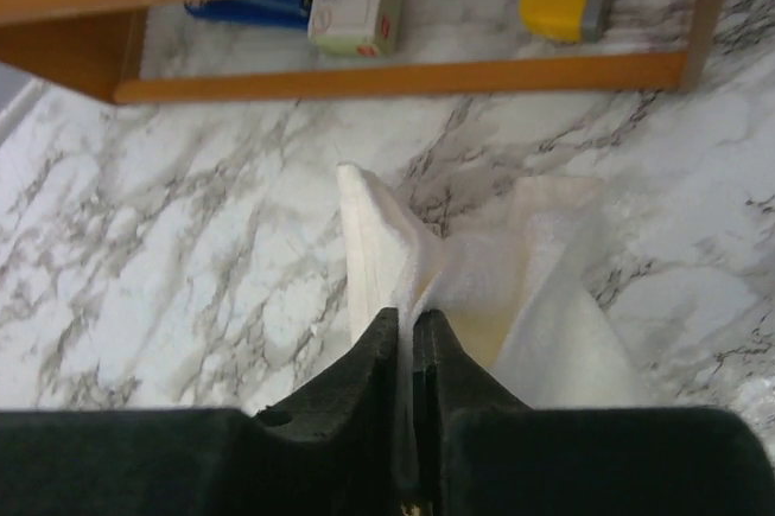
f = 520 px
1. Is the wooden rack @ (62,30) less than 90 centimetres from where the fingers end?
yep
